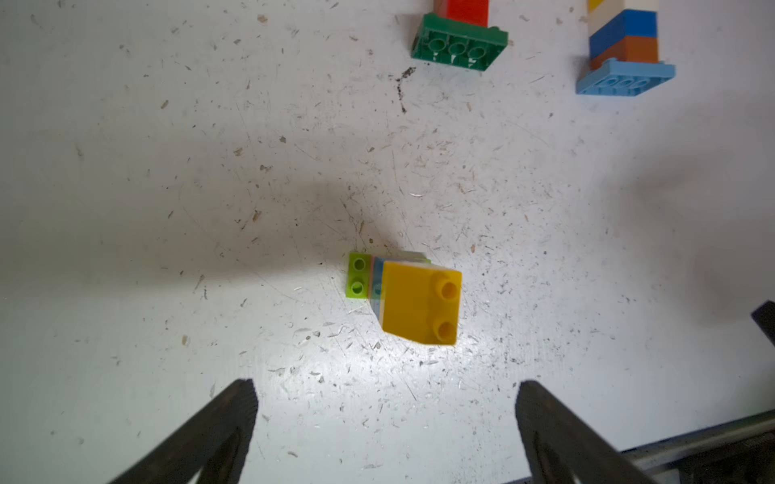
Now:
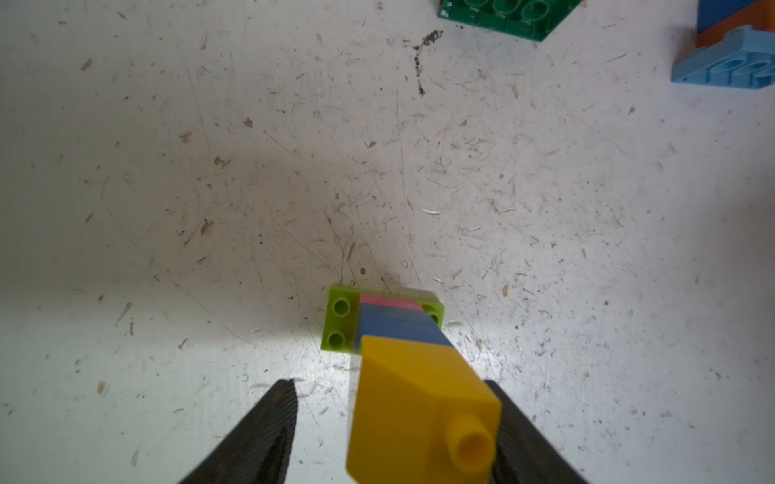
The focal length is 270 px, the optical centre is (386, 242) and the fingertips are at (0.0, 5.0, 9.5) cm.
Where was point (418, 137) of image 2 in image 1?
[404, 143]
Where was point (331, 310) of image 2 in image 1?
[352, 267]
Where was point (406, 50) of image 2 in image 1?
[391, 82]
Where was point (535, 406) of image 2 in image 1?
[500, 331]
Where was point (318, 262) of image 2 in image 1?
[338, 236]
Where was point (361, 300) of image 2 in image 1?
[373, 256]
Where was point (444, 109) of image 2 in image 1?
[420, 121]
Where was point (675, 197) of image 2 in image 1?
[586, 174]
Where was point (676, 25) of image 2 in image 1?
[575, 55]
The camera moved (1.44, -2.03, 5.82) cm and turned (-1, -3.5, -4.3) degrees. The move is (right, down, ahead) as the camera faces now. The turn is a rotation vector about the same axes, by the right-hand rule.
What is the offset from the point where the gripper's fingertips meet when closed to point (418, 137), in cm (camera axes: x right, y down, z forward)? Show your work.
Match in image 1: (404, 143)
Lens distortion: small
With the camera's turn undone = (404, 143) rotated by (1, 3.5, 4.3) degrees = (428, 139)
Shift in x = 428 - 418 = 10 px
Pixels from centre = 428 - 386 = 42 px
Depth = (focal length * move right - pixels from centre * move ahead) / shift = (270 * 1.44 - 42 * 5.82) / 10 = (388.8 - 244.44) / 10 = 144.36 / 10 = 14.4 cm
Right of the camera ≈ 1.8 cm
Down from the camera ≈ -5.3 cm
From the fingertips = (right, down, depth) - fingertips = (1.8, -5.3, 14.4) - (0.0, 5.0, 9.5) = (1.8, -10.3, 4.9) cm
Would closing now pinch that exact spot? no
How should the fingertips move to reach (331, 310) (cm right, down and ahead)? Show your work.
Match in image 1: (352, 267)
Lens distortion: small
With the camera's turn undone = (352, 267) rotated by (1, 3.5, 4.3) degrees = (367, 260)
Shift in y = 260 - 310 = -50 px
Pixels from centre = 260 - 242 = 18 px
Depth = (focal length * move down - pixels from centre * move ahead) / shift = (270 * (-2.03) - 18 * 5.82) / (-50) = (-548.1 - 104.76) / (-50) = -652.86 / (-50) = 13.1 cm
Right of the camera ≈ -2.6 cm
Down from the camera ≈ 3.1 cm
From the fingertips = (right, down, depth) - fingertips = (-2.6, 3.1, 13.1) - (0.0, 5.0, 9.5) = (-2.6, -1.9, 3.6) cm
Would closing now pinch that exact spot? no
